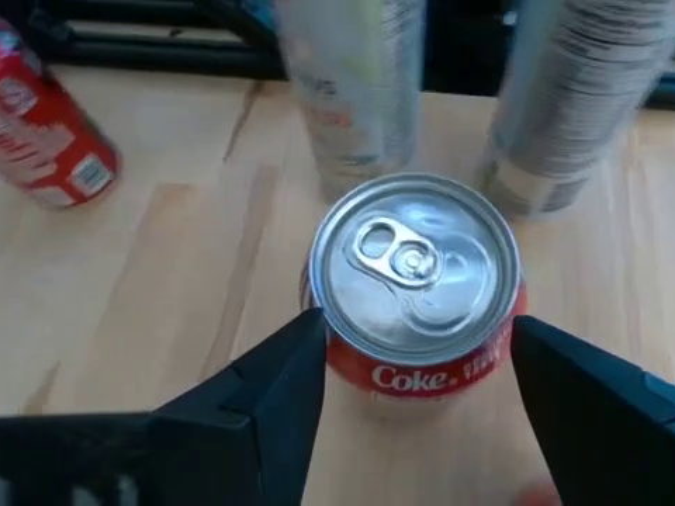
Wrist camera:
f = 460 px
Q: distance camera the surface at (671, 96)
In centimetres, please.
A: It's about 31.2 cm away.
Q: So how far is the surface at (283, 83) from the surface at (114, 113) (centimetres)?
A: About 13.6 cm, straight-line.
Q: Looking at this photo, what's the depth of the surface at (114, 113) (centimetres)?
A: Somewhere near 38.2 cm.
